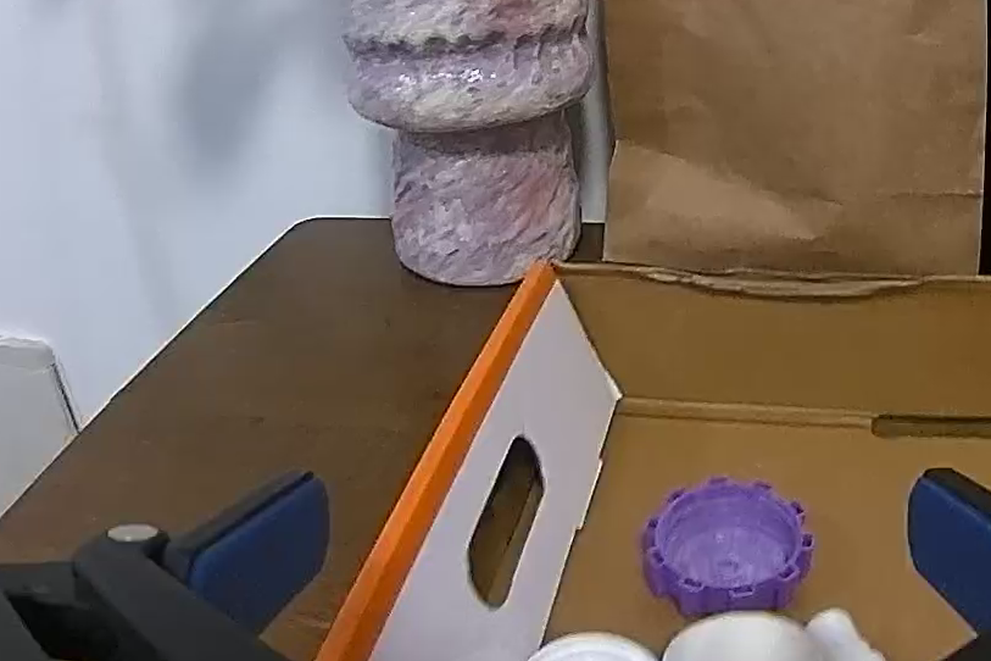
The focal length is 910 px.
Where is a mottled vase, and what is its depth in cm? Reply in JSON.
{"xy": [466, 35], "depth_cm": 42.1}
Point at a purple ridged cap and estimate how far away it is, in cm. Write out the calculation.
Position in the image: (723, 543)
Edges: (643, 552), (812, 537)
Span in the image = √((812 - 643)² + (552 - 537)²) = 170 px
Actual span ≈ 5.5 cm
Depth = focal length · actual span / span in the image = 910 · 5.5 / 170 = 29.4 cm
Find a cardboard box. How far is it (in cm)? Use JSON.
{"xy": [641, 383], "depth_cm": 37.7}
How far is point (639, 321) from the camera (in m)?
0.364
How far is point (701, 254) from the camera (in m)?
0.497
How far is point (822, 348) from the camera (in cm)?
35.7
